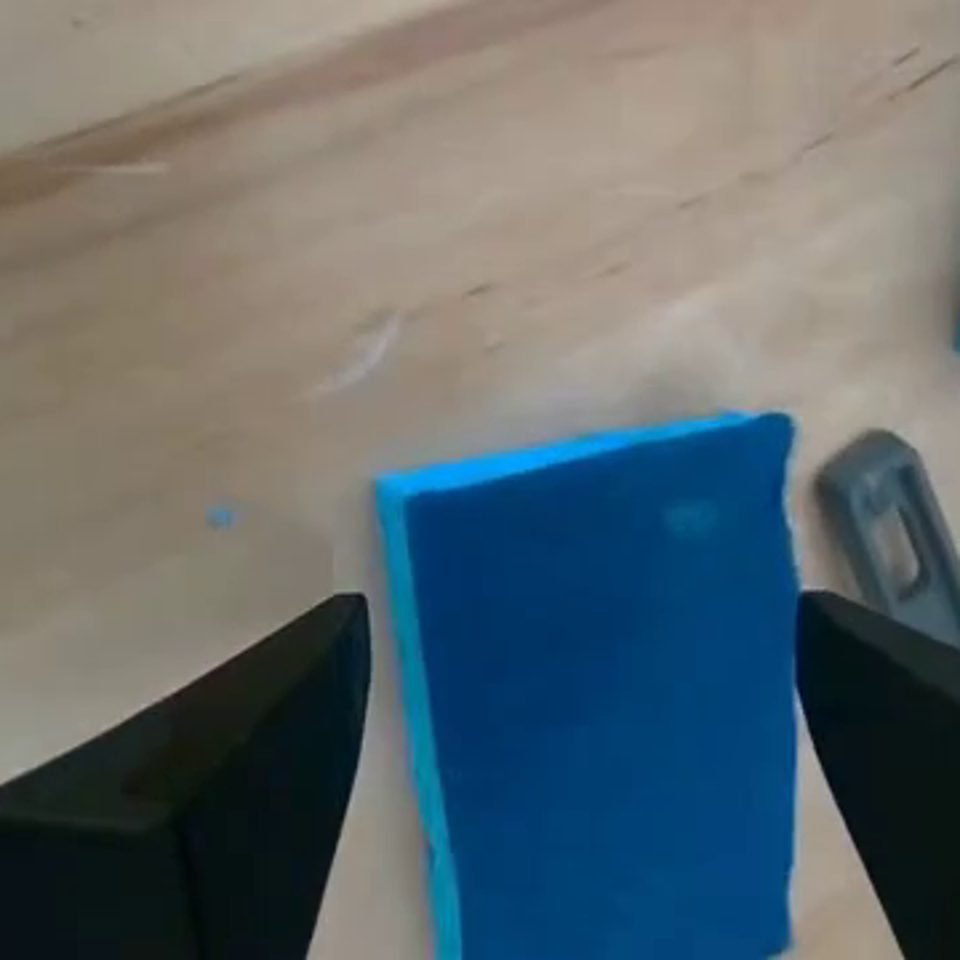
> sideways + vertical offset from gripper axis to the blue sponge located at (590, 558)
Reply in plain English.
The planar move that aligns the end effector with the blue sponge is 0.1 cm to the right and 0.6 cm up.
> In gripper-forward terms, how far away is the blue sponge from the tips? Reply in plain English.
Ignoring sideways offset, the blue sponge is ahead of the fingertips along the approach axis by 1.1 cm.
